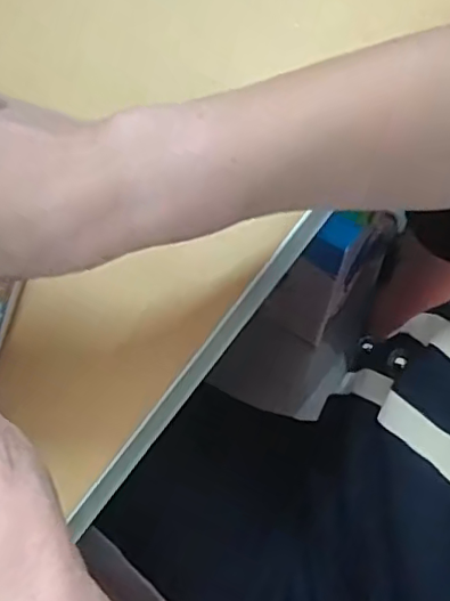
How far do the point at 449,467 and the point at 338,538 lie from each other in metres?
0.121

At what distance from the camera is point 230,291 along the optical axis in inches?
15.31

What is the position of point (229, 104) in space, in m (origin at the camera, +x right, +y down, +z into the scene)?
(0.002, -0.084, 0.286)

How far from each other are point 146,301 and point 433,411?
17.2 cm

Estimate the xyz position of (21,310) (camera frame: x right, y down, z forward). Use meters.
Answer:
(-0.115, 0.006, 0.365)

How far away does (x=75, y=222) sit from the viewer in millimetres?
268

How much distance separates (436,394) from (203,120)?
7.35 inches

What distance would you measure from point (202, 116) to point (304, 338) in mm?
805

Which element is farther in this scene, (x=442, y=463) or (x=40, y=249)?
(x=442, y=463)

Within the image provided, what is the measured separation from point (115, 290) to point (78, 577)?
190mm

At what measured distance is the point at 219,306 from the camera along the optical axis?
389 mm

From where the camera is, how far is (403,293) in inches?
35.55

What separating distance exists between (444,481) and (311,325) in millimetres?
765

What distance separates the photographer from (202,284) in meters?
0.387

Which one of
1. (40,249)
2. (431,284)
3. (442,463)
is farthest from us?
(431,284)

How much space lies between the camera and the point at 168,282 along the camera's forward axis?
0.385 meters

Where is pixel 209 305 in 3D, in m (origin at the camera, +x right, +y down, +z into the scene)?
(-0.010, 0.003, 0.388)

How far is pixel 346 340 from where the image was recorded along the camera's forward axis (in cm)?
105.1

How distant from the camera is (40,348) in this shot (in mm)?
367

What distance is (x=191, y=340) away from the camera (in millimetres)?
386

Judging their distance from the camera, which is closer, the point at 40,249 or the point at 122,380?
the point at 40,249

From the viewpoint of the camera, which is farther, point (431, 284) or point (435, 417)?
point (431, 284)

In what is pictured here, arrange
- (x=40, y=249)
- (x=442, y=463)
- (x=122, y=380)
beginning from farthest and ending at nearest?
(x=122, y=380)
(x=442, y=463)
(x=40, y=249)
